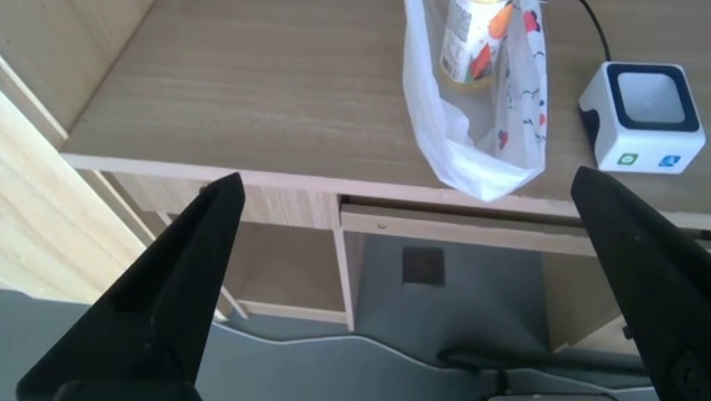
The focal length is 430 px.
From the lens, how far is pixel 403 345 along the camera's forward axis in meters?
1.066

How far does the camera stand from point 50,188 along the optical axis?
59.6cm

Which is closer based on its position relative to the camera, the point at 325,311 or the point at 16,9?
the point at 16,9

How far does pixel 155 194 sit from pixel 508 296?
35.82 inches

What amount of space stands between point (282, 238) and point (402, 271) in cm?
33.3

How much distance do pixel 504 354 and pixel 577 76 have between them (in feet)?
2.406

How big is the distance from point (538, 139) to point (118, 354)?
0.397m

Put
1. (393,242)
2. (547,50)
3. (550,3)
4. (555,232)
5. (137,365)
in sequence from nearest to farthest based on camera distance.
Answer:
(137,365) → (555,232) → (547,50) → (550,3) → (393,242)

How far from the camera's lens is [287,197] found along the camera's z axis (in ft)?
1.779

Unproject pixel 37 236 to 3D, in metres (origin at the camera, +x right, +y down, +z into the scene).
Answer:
(-0.546, 0.062, 0.747)

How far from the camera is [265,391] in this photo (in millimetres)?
1016

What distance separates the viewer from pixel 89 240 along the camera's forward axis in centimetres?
73.4

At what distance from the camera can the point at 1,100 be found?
1.479ft

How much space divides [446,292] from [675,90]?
782mm

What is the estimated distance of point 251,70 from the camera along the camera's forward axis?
0.568 metres

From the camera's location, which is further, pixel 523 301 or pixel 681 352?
pixel 523 301

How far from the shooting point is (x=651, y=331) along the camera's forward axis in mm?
92

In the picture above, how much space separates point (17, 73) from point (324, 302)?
2.391 ft

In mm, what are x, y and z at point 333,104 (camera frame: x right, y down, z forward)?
(-27, -117, 534)

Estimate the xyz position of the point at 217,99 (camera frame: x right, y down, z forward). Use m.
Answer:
(-0.170, -0.125, 0.539)

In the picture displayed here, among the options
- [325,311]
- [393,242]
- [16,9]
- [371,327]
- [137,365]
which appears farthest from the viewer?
[393,242]

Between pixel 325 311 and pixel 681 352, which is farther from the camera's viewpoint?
pixel 325 311

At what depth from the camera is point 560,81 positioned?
0.558 metres
